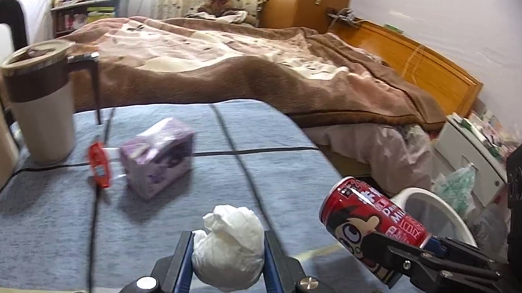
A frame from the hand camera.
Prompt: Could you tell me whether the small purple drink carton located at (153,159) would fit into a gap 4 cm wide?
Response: no

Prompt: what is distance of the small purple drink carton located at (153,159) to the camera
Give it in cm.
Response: 19.2 cm

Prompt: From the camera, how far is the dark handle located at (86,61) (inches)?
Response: 7.9 in

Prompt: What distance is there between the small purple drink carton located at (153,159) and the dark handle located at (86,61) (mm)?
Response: 140 mm

